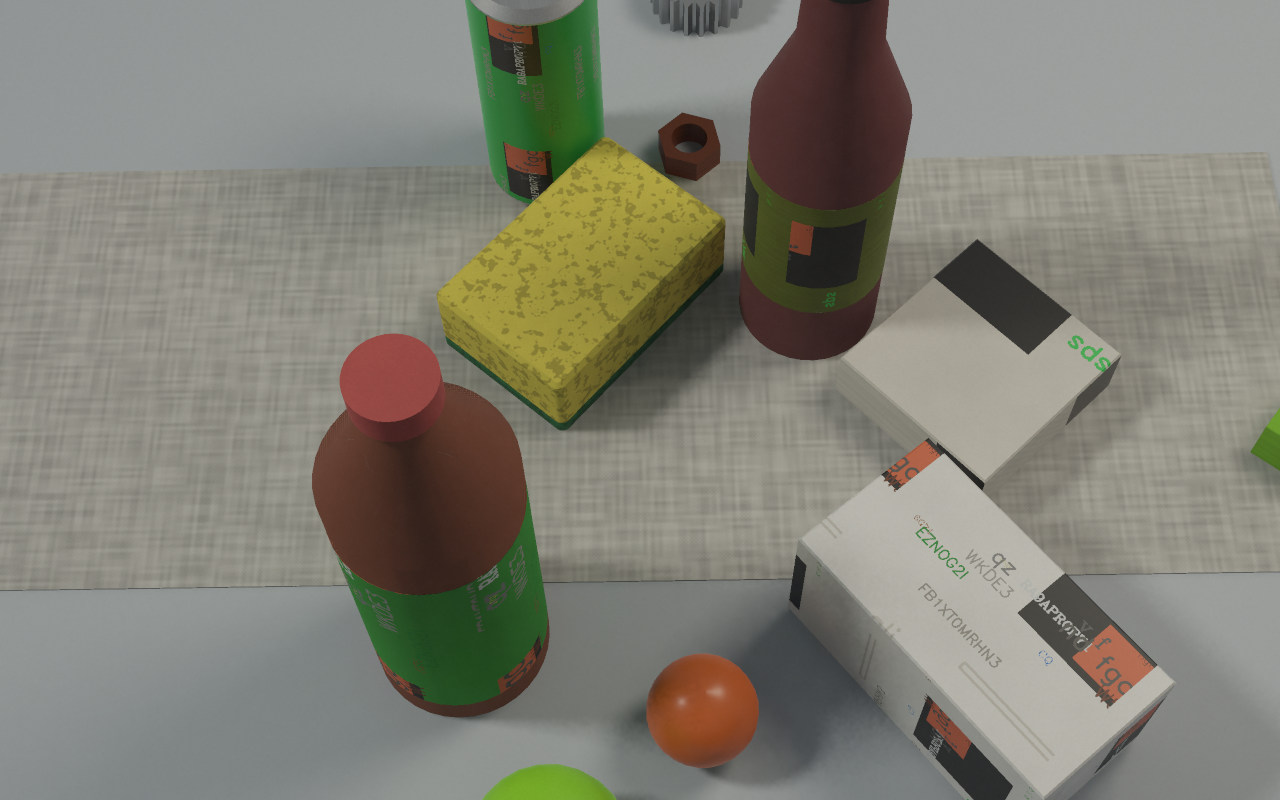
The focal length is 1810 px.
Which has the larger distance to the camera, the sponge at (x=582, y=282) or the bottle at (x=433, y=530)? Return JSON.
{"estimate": "sponge"}
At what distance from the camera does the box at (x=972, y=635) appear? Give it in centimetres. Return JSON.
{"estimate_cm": 64.9}
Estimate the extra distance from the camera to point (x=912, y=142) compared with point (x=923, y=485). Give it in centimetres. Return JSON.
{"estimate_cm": 15.9}
